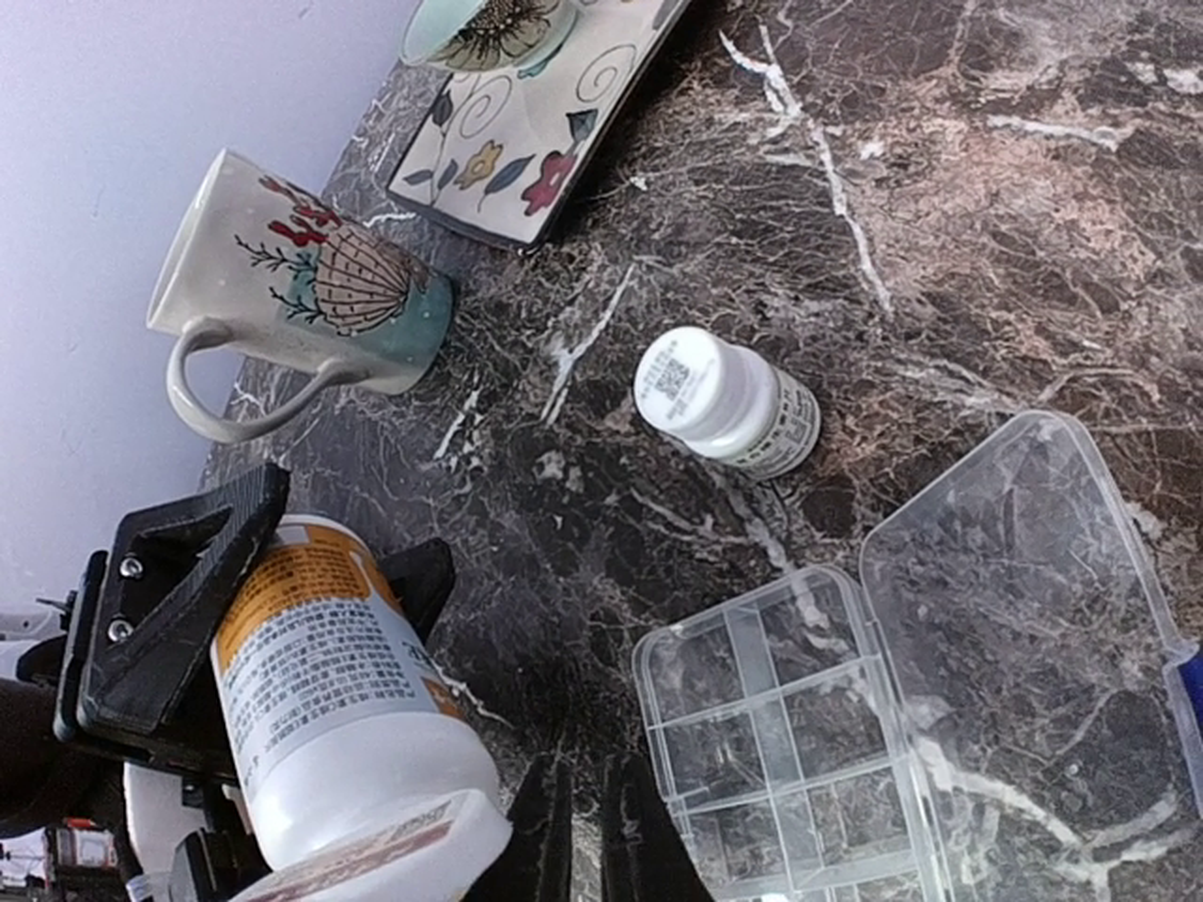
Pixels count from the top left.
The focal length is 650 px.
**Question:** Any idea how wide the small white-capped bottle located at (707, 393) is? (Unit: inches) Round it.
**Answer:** The span of the small white-capped bottle located at (707, 393) from edge to edge is 1in.

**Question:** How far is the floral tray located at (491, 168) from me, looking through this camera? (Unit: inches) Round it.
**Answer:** The floral tray located at (491, 168) has a depth from the camera of 13in.

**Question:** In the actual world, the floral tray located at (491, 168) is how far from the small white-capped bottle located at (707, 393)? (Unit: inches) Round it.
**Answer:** The segment joining the floral tray located at (491, 168) and the small white-capped bottle located at (707, 393) has a length of 9in.

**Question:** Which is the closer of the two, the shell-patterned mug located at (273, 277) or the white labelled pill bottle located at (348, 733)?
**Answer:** Of the two, the shell-patterned mug located at (273, 277) and the white labelled pill bottle located at (348, 733), the one nearest the camera is the white labelled pill bottle.

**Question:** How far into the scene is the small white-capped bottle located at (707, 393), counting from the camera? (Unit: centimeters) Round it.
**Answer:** The small white-capped bottle located at (707, 393) appears at a camera distance of 14cm.

